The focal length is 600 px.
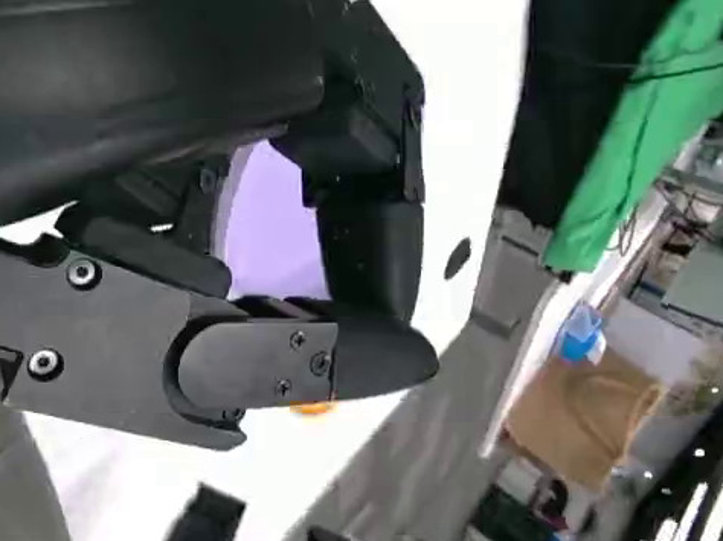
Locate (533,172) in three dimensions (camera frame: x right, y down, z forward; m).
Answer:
(0.254, -0.146, 0.904)

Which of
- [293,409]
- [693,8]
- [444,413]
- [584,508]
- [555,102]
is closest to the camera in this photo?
[293,409]

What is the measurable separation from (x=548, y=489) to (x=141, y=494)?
581.9 centimetres

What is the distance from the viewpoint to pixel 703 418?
5437mm

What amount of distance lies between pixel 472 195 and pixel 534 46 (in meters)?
0.235

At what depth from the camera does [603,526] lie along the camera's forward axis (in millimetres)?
5408

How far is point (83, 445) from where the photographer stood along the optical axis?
328mm

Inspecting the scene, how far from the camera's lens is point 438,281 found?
2.366ft

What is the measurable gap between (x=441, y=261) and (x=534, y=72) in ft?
0.987

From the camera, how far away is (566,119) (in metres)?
0.816

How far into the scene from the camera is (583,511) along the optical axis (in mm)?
5430

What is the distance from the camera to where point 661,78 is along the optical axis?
731 mm

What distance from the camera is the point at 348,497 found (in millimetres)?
2853

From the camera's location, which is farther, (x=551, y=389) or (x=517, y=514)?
(x=517, y=514)

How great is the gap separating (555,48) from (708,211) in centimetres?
87.6

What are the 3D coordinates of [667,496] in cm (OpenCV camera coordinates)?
(262.4, 195.0, 524.6)

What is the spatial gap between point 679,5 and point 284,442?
608 mm

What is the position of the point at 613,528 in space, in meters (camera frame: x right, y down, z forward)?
(2.227, 2.291, 5.381)

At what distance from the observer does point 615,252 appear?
4.482 feet

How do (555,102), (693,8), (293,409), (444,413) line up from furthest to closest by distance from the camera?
(444,413)
(555,102)
(693,8)
(293,409)

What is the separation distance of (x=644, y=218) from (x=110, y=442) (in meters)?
1.387

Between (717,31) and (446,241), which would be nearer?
(446,241)

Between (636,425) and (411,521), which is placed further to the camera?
(411,521)
